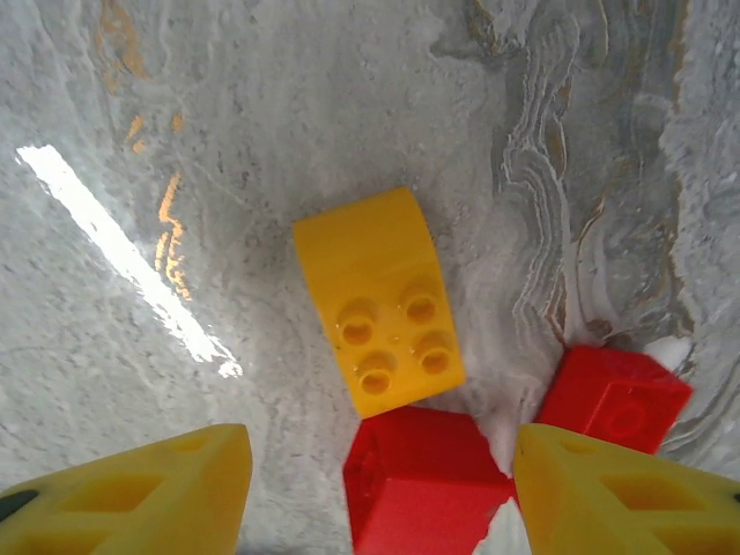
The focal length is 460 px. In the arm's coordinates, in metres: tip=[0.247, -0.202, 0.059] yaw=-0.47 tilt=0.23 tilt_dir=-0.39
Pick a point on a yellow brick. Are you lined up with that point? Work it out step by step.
Yellow brick: at (376, 301)
Spot straight below the gripper: (358, 374)
Error right in the picture ≈ 0.006 m
Error up in the picture ≈ 0.020 m
Picture right, in the arm's axes = (cos(yaw), sin(yaw)) = (cos(-0.47), sin(-0.47)) = (0.892, -0.453)
Picture up, in the arm's axes = (-sin(yaw), cos(yaw)) = (0.453, 0.892)
Move = error right * picture right + error up * picture up = 0.006 * (0.892, -0.453) + 0.020 * (0.453, 0.892) = (0.014, 0.015) m
Goal = tip + move = (0.247, -0.202) + (0.014, 0.015) = (0.261, -0.187) m
Length of the move = sqrt(0.014^2 + 0.015^2) = 0.021 m
Lined up (within 0.02 m)? 0.021 >= 0.02, so no
